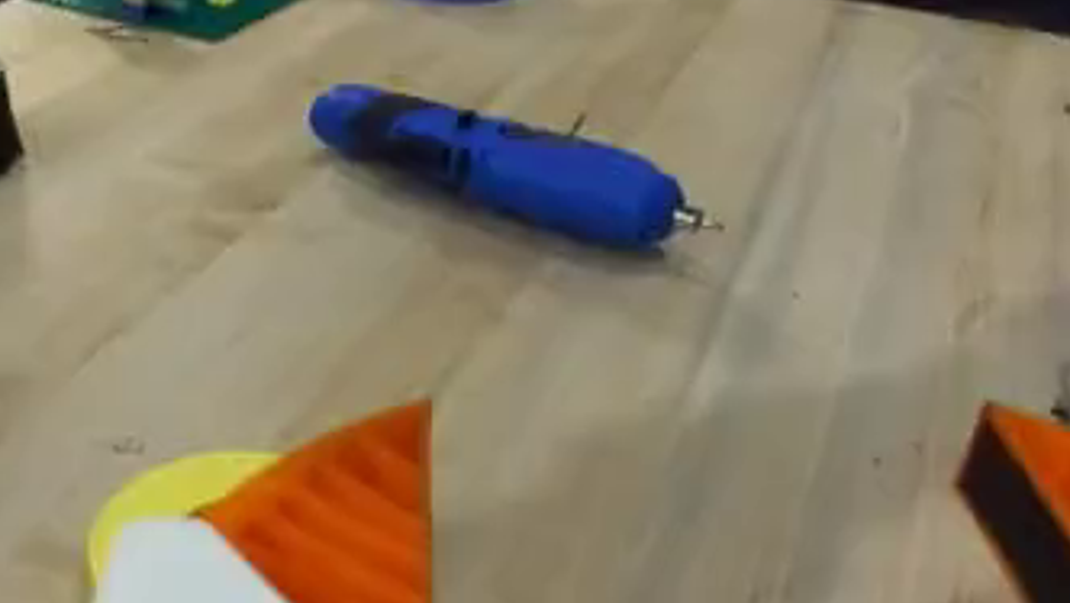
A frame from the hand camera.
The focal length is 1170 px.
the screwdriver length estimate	21.2 cm
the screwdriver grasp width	4.2 cm
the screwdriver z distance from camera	55.5 cm
